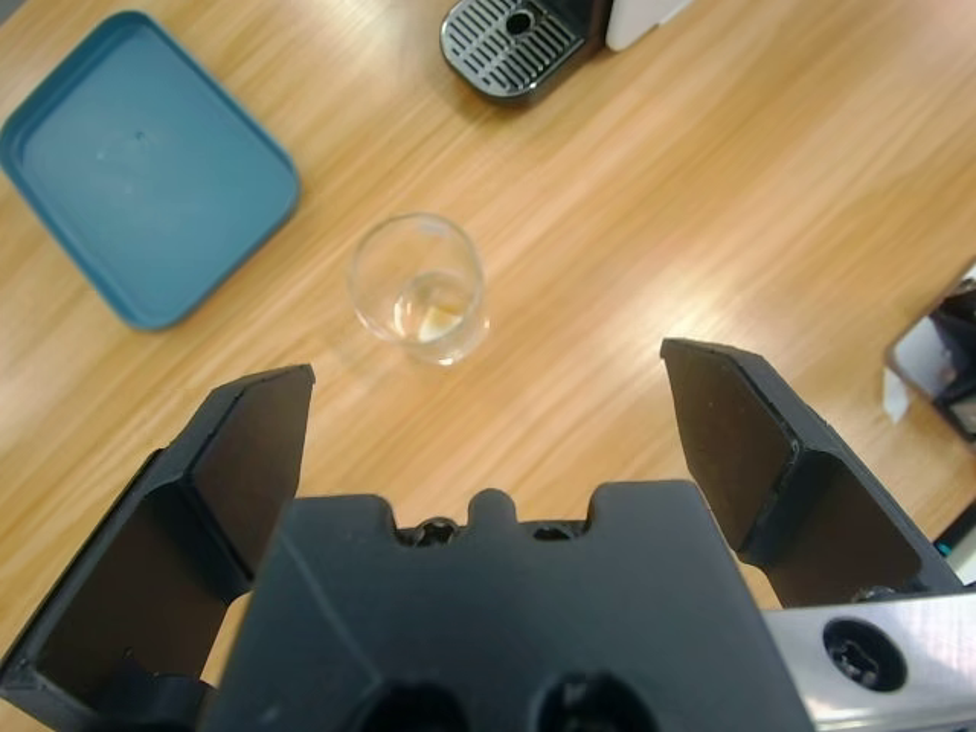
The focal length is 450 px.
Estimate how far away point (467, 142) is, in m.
0.325
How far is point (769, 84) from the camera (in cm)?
31.4
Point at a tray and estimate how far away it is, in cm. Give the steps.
Position in the image: (142, 163)
Opposite edges: (65, 249), (224, 90)
Size in the image = sqrt((224 - 65)^2 + (249 - 90)^2) = 225 px
Actual size: about 16.9 cm
Distance = focal length * actual size / size in the image = 450 * 16.9 / 225 = 33.8 cm
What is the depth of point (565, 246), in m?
0.315
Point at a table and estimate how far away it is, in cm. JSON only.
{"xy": [731, 200], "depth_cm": 31.0}
